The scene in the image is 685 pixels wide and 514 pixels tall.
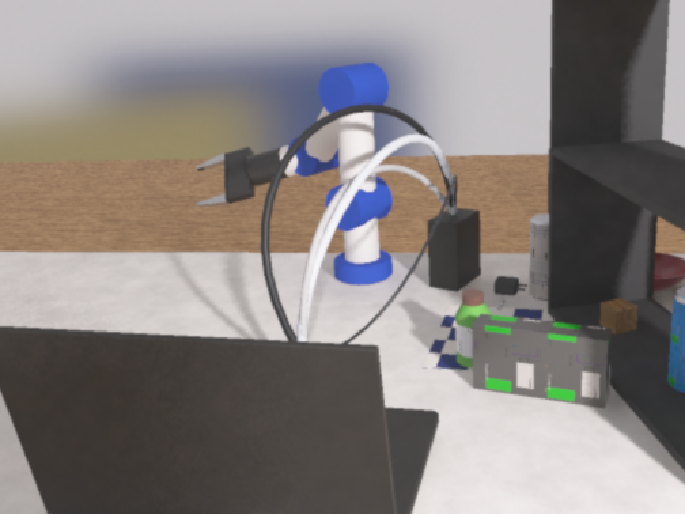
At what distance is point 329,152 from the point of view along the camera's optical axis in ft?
5.012

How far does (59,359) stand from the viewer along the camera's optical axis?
2.309 feet

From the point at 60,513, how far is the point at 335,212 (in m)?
0.476

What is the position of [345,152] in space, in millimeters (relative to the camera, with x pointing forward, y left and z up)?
(1327, -6, 177)

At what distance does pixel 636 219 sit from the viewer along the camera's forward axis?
3.795 ft

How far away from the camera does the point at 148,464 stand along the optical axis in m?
0.741

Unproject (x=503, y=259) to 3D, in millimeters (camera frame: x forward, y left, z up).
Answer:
(1457, -305, -4)

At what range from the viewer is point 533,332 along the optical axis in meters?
0.938

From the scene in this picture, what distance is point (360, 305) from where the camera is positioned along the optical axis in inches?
50.91

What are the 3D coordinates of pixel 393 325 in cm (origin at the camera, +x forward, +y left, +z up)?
(120.6, -7.9, -10.6)

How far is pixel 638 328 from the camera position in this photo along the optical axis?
1.103 metres

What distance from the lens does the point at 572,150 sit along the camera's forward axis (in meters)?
1.084

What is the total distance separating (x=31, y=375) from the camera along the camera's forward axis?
723 millimetres
